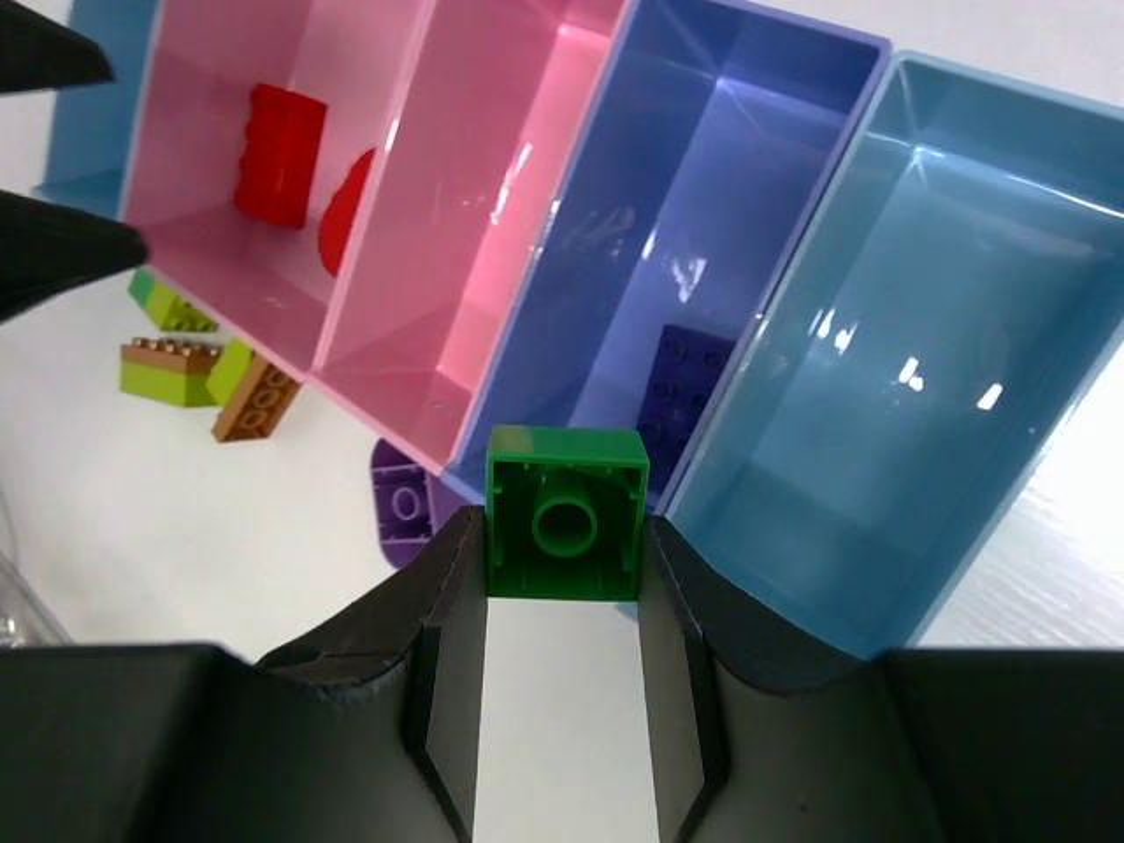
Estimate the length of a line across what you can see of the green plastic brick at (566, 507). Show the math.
Physical size ≈ 3.4 cm
Endpoints: (563, 597), (569, 428)
Apparent size = √((569 - 563)² + (597 - 428)²) = 169 px
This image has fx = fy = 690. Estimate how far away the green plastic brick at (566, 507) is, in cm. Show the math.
Depth = focal length · physical size / apparent size = 690 · 3.4 / 169 = 13.9 cm
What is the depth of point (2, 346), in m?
0.536
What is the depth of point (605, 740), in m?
0.300
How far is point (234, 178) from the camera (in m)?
0.357
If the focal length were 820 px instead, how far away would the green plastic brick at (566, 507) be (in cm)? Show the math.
Depth = focal length · physical size / apparent size = 820 · 3.4 / 169 = 16.5 cm
